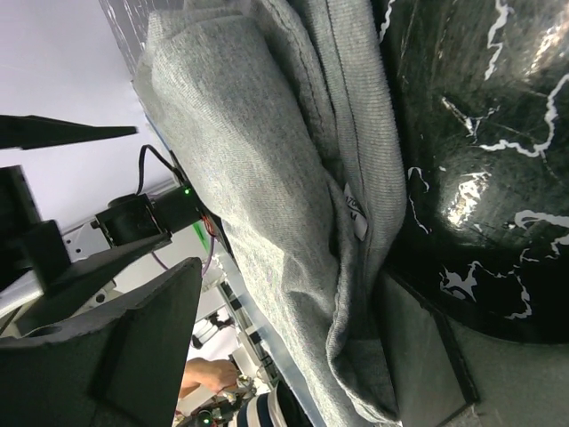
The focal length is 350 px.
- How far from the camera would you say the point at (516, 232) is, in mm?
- 80 mm
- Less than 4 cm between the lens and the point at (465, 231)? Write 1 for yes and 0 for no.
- 0
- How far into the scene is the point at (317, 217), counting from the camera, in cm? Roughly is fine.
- 11 cm
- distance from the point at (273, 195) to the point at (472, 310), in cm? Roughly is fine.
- 6 cm
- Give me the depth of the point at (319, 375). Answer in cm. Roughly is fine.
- 13 cm
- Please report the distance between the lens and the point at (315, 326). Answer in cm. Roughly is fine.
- 12 cm
